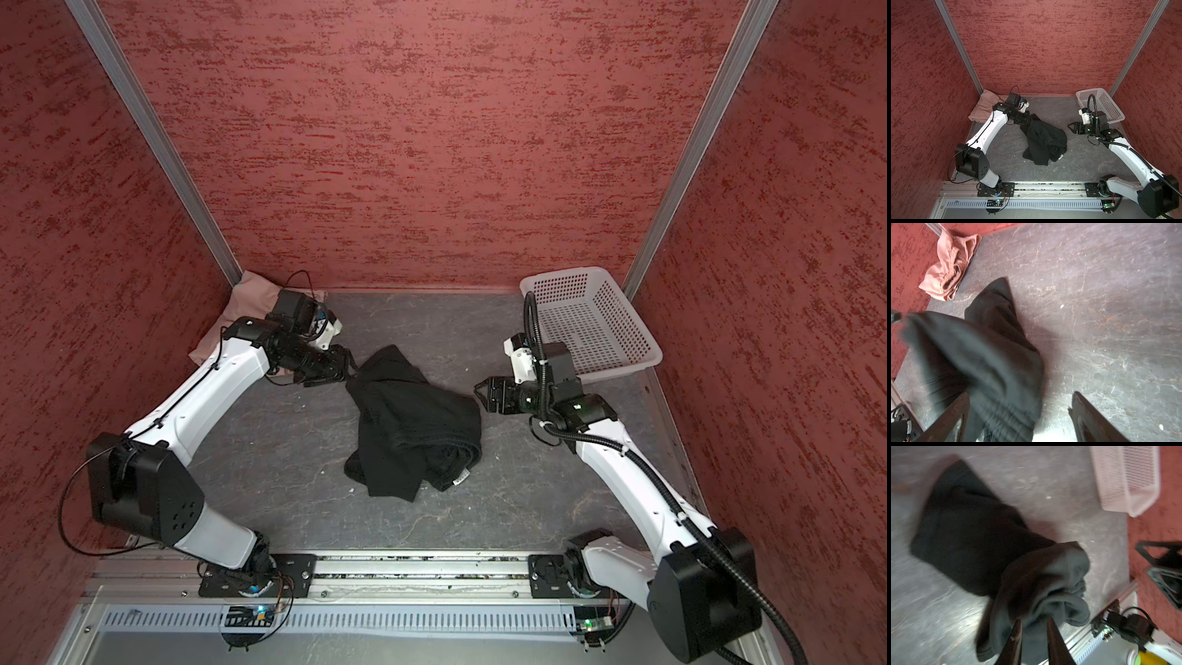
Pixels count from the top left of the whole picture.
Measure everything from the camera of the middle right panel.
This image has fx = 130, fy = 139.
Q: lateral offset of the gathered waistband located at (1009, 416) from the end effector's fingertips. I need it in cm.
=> 1.3 centimetres to the left.
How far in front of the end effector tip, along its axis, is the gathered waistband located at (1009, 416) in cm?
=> About 7.6 centimetres.
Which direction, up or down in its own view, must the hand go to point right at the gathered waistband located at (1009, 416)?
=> Down.
